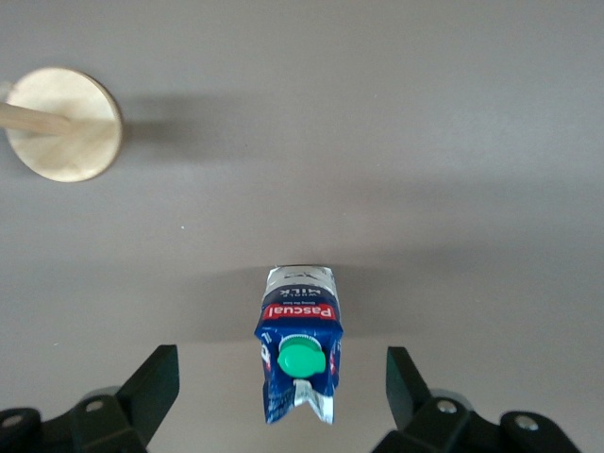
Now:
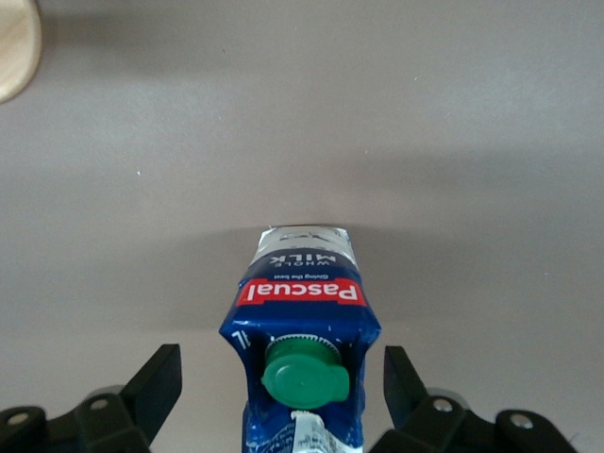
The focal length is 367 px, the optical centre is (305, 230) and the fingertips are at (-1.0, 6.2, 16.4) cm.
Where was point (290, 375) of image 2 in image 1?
[293, 357]
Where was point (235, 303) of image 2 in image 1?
[261, 318]
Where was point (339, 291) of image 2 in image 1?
[321, 311]
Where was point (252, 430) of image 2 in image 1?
[271, 388]
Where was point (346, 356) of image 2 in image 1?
[324, 346]
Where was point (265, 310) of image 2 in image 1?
[279, 322]
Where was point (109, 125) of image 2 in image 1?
[163, 193]
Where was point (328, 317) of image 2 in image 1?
[314, 326]
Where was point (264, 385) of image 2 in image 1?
[279, 363]
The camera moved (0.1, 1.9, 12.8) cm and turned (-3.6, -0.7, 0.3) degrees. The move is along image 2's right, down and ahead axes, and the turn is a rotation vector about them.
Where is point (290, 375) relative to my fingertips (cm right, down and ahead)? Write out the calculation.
Same point in image 1: (293, 357)
Lens distortion: small
With the camera's turn undone = (293, 357) rotated by (3.6, 0.7, -0.3) degrees = (298, 332)
Disparity in y = 332 − 375 = -43 px
Pixels from centre = 332 − 230 = 102 px
Depth = (focal length × move down − pixels from centre × move ahead) ÷ disparity = (367 × 1.9 − 102 × 12.8) ÷ (-43) = (697.3 − 1305.6) ÷ (-43) = -608.3 ÷ (-43) = 14.1 cm
Right of the camera = (x − centre x) × depth ÷ focal length = (290 − 305) × 14.1 ÷ 367 = -0.6 cm
Down from the camera = (y − centre y) × depth ÷ focal length = (375 − 230) × 14.1 ÷ 367 = 5.6 cm
Offset = (right, down, depth) − fingertips = (-0.6, 5.6, 14.1) − (-1.0, 6.2, 16.4) = (0.4, -0.6, -2.3) cm
Would closing now pinch that exact spot? yes
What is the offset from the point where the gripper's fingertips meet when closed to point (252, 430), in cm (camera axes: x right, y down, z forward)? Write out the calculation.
Same point in image 1: (271, 388)
Lens distortion: small
With the camera's turn undone = (271, 388) rotated by (3.6, 0.7, -0.3) degrees = (277, 361)
Disparity in y = 361 − 430 = -69 px
Pixels from centre = 361 − 230 = 131 px
Depth = (focal length × move down − pixels from centre × move ahead) ÷ disparity = (367 × 1.9 − 131 × 12.8) ÷ (-69) = (697.3 − 1676.8) ÷ (-69) = -979.5 ÷ (-69) = 14.2 cm
Right of the camera = (x − centre x) × depth ÷ focal length = (252 − 305) × 14.2 ÷ 367 = -2.1 cm
Down from the camera = (y − centre y) × depth ÷ focal length = (430 − 230) × 14.2 ÷ 367 = 7.7 cm
Offset = (right, down, depth) − fingertips = (-2.1, 7.7, 14.2) − (-1.0, 6.2, 16.4) = (-1.1, 1.5, -2.2) cm
Would closing now pinch that exact spot? maybe
